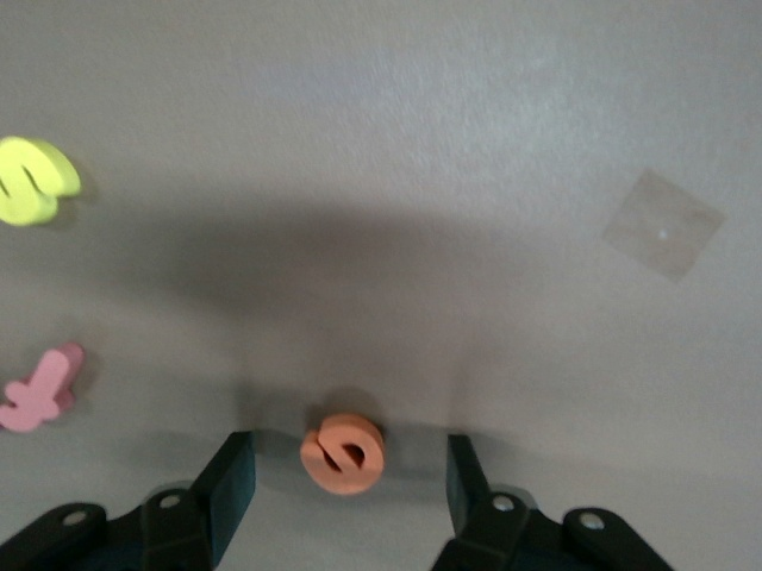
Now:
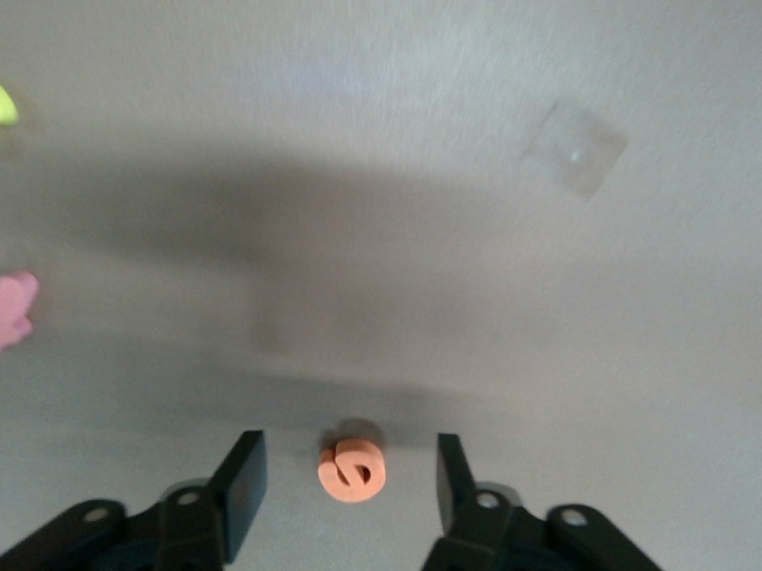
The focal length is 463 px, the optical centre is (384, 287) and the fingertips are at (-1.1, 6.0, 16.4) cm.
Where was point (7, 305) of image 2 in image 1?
[52, 379]
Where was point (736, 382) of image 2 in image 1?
out of view
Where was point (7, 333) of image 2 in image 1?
[47, 407]
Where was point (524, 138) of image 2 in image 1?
[605, 215]
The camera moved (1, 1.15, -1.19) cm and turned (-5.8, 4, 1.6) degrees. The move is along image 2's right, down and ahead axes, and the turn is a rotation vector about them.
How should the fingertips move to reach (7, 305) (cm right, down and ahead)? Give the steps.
Match in image 1: (52, 379)
Lens distortion: small
With the camera's turn undone = (52, 379) rotated by (5.8, -4, -1.6) degrees = (9, 345)
Parallax in y = 345 - 305 = 40 px
Pixels from centre = 345 - 287 = 58 px
Depth = (focal length * move down - pixels from centre * move ahead) / parallax = (463 * 1.15 - 58 * (-1.19)) / 40 = (532.45 - (-69.02)) / 40 = 601.47 / 40 = 15.0 cm
Right of the camera: about -12.4 cm
Down from the camera: about 0.6 cm
Offset = (right, down, depth) - fingertips = (-12.4, 0.6, 15.0) - (-1.1, 6.0, 16.4) = (-11.3, -5.4, -1.4) cm
Is that point where the fingertips would close? no
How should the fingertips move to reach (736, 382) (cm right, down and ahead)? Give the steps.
Match in image 1: out of view, so can't triangulate
Depth by eye: about 18.6 cm
Right of the camera: about 14.4 cm
Down from the camera: about 3.9 cm
Offset = (right, down, depth) - fingertips = (14.4, 3.9, 18.6) - (-1.1, 6.0, 16.4) = (15.5, -2.1, 2.2) cm
Is that point where the fingertips would close? no
